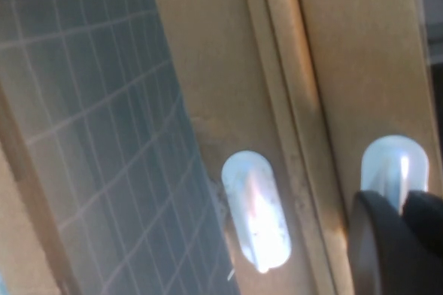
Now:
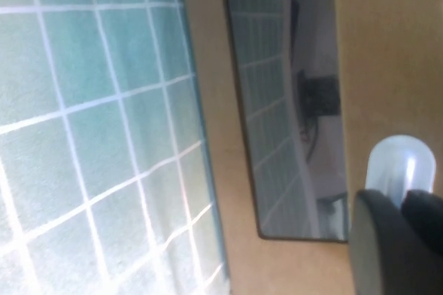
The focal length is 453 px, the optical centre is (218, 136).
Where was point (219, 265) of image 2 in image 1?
out of view
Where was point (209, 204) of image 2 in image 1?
out of view
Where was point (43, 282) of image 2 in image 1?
out of view
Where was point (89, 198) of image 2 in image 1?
out of view
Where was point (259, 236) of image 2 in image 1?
out of view
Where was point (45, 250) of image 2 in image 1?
out of view
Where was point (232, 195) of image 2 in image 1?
out of view
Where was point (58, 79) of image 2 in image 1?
out of view
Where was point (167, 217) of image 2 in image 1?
out of view
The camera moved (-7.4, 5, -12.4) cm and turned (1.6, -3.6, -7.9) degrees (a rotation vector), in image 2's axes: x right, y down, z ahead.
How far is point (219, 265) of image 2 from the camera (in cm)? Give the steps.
Match in image 1: out of view, so can't triangulate
Depth by eye ≈ 33.8 cm
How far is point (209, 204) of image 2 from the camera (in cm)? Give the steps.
Match in image 1: out of view, so can't triangulate
Depth by eye ≈ 32.9 cm
